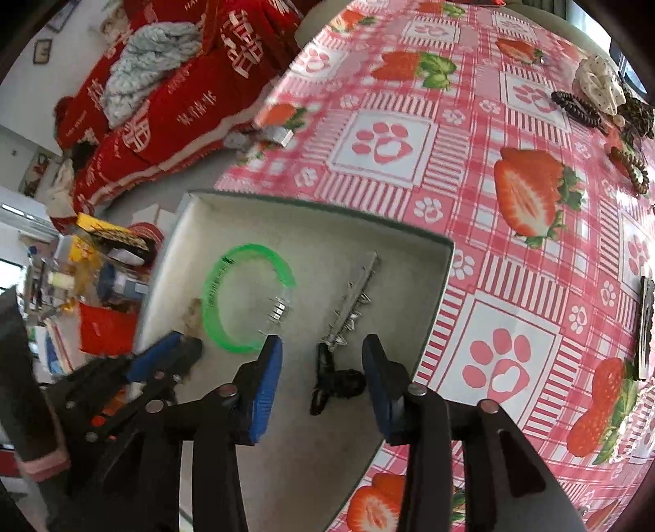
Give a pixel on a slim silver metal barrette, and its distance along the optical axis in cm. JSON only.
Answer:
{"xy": [355, 298], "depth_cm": 14.4}

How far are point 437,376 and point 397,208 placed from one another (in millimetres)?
108

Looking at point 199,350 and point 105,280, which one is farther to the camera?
point 105,280

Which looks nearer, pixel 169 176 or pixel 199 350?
pixel 199 350

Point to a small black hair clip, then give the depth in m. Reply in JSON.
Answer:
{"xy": [332, 382], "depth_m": 0.131}

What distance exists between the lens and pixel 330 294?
154 mm

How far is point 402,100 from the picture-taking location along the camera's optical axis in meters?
0.170

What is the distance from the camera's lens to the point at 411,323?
0.437 feet

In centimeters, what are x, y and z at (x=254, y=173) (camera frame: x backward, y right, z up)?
(-21.4, -6.2, 9.9)

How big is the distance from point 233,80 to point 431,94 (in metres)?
0.813

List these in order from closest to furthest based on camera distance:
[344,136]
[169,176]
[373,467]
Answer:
1. [373,467]
2. [344,136]
3. [169,176]

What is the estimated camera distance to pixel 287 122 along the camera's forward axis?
0.705 ft

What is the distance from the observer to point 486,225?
0.432 feet

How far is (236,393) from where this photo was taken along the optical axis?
0.075m

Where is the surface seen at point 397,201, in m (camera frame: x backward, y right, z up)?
(-0.157, 0.051, 0.052)

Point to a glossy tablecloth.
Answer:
(511, 122)

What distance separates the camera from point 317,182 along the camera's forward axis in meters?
0.184

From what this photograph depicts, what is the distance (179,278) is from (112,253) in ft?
1.523

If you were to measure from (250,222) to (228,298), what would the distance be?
61 mm

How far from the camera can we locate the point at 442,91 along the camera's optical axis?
0.158 metres
